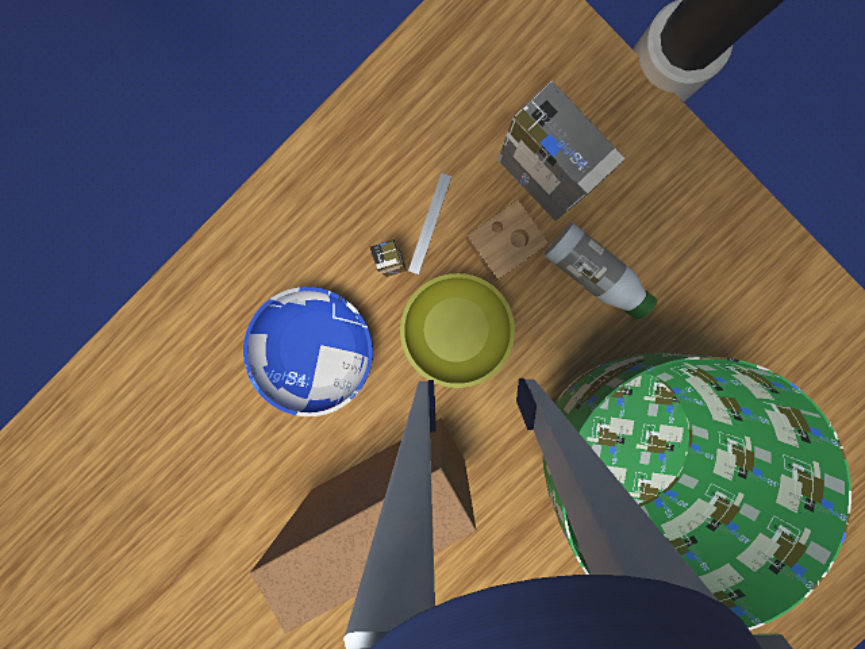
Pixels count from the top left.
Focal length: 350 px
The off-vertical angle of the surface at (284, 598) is 90°.
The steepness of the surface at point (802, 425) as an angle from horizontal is 88°.
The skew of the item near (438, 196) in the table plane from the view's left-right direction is 71°.
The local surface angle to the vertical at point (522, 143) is 0°.
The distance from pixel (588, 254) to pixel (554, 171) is 9.1 cm.
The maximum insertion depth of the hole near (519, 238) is 1.5 cm.
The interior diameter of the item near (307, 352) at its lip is 13.1 cm.
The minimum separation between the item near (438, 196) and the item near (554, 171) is 5.6 cm.
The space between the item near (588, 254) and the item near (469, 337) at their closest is 6.5 cm.
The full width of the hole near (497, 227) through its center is 1.2 cm.
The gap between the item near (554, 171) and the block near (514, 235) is 2.1 cm.
